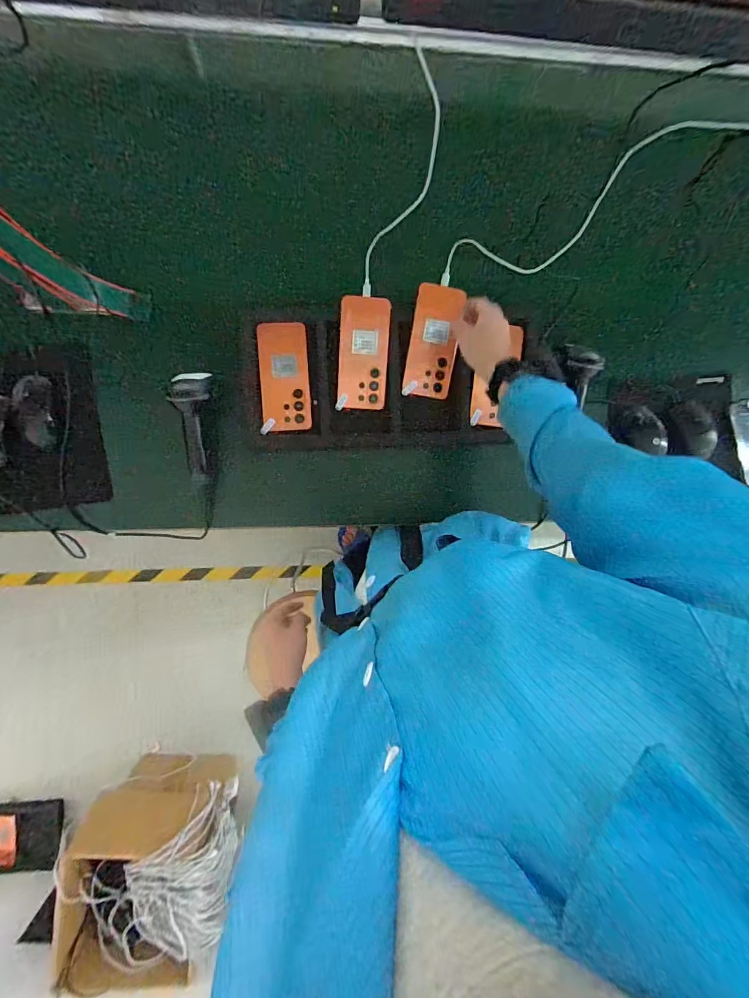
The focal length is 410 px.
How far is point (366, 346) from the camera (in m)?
0.650
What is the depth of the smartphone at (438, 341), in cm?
66.1
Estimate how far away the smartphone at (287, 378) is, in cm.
65.0
